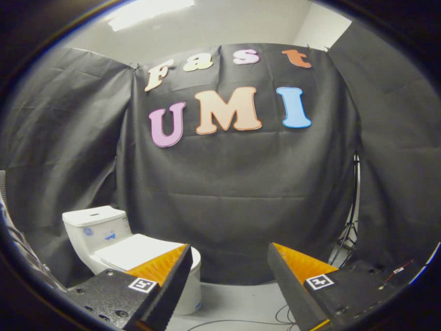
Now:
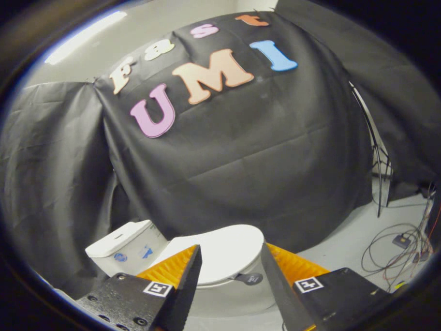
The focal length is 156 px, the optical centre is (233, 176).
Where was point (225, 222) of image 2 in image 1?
[184, 239]
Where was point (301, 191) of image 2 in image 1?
[253, 239]
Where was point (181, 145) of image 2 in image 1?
[176, 163]
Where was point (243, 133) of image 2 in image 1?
[227, 175]
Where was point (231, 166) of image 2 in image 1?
[205, 198]
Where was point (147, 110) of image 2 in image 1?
[162, 120]
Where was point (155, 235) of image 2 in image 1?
[124, 225]
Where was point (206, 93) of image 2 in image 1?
[213, 127]
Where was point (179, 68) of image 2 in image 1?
[202, 93]
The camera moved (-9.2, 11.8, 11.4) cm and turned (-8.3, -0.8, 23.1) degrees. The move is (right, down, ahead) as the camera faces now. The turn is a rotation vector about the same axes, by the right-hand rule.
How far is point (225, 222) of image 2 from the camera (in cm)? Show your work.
In image 1: (184, 239)
Lens distortion: too large to triangulate
Depth by eye ≈ 80.9 cm
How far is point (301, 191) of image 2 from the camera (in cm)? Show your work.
In image 1: (253, 239)
Lens distortion: too large to triangulate
Depth by eye ≈ 71.5 cm
